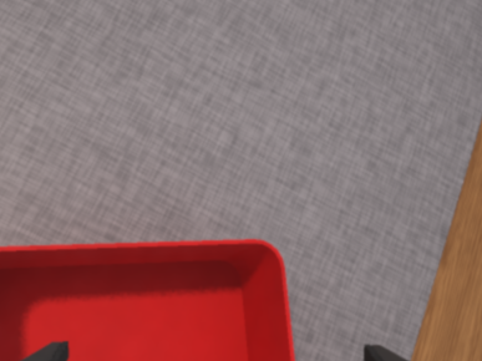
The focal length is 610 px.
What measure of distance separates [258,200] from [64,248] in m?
0.155

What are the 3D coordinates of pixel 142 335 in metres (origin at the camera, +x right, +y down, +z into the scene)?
(-0.059, 0.093, 0.362)

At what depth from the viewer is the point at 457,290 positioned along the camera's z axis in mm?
1259

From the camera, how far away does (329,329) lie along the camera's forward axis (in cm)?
40.7

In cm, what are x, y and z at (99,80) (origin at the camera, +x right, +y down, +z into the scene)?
(-9.4, -6.6, 39.9)

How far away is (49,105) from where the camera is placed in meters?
0.383

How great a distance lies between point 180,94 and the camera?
416 mm

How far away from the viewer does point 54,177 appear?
0.372 m

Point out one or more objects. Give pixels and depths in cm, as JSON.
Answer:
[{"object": "bin", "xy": [138, 326], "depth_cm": 36.3}]

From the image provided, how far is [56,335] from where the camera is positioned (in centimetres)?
34.6

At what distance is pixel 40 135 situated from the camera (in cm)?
37.6

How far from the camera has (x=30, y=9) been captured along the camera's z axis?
39.6cm
